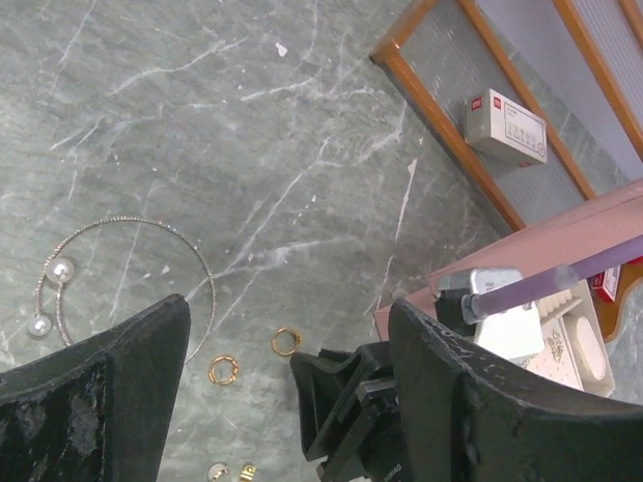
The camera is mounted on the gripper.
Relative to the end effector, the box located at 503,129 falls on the right.
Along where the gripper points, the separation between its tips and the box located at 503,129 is 328 mm.
